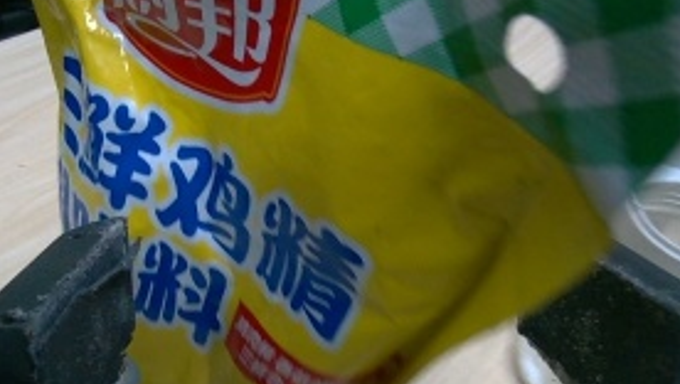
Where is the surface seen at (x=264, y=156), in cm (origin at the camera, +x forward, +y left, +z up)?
(8.1, 1.2, 0.5)

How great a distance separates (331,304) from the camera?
9.5 centimetres

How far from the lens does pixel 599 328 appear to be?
0.273 feet

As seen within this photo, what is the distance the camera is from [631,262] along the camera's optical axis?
8.3cm

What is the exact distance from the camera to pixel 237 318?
9.4 centimetres

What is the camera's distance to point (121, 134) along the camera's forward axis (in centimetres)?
8.9

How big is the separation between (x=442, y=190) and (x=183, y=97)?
43 millimetres

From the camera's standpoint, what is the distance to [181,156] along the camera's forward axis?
88mm

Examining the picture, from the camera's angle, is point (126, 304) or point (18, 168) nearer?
point (126, 304)

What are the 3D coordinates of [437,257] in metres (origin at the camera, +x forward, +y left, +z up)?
(0.085, -0.015, -0.010)

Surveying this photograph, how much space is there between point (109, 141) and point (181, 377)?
4.7cm

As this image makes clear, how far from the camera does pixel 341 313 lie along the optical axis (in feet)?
0.310

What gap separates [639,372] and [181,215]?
72 mm

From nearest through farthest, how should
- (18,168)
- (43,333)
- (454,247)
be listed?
(43,333), (454,247), (18,168)

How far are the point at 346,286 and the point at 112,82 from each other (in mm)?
53

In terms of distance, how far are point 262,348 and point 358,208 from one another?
0.039 meters

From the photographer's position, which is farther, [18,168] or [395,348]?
[18,168]

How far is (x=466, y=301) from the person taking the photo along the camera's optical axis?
87mm

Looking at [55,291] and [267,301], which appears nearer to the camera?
[55,291]

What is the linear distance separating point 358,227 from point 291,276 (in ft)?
0.047

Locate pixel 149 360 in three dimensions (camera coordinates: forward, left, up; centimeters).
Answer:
(10.1, 3.8, -3.3)

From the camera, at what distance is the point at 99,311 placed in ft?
0.256

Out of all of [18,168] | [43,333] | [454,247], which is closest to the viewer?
[43,333]
